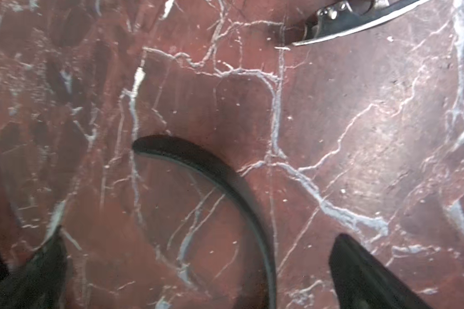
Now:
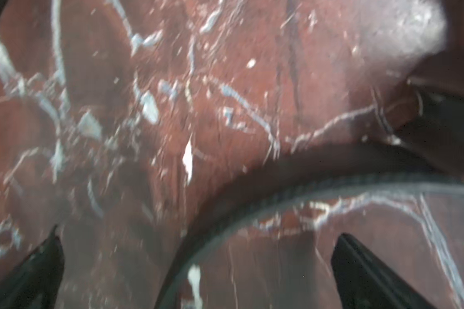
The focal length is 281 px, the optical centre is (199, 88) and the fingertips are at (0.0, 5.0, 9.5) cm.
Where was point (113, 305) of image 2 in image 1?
[80, 74]
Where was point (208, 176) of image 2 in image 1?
[176, 21]
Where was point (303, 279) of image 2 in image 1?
[199, 104]
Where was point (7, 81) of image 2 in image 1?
out of view
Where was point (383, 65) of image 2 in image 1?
[296, 3]
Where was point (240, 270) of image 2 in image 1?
[168, 83]
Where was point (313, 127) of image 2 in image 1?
[246, 20]
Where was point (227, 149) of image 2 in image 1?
[194, 10]
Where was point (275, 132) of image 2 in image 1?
[224, 13]
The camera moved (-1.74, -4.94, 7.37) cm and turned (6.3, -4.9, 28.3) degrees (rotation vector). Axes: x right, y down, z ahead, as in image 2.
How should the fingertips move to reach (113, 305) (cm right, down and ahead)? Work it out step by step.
In image 1: (80, 74)
Lens distortion: small, but non-square pixels can throw off triangulation
Estimated depth: about 13.8 cm
Right of the camera: about -4.2 cm
Down from the camera: about 10.0 cm
Offset = (right, down, depth) - fingertips = (-4.2, 10.0, 13.8) - (0.0, 5.0, 9.5) = (-4.2, 5.0, 4.3) cm
Between the fingers? no
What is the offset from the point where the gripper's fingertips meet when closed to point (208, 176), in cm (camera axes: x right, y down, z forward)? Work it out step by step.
In image 1: (176, 21)
Lens distortion: small, but non-square pixels can throw off triangulation
Estimated depth: about 12.0 cm
Right of the camera: about 0.4 cm
Down from the camera: about 3.5 cm
Offset = (right, down, depth) - fingertips = (0.4, 3.5, 12.0) - (0.0, 5.0, 9.5) = (0.4, -1.5, 2.5) cm
Between the fingers? no
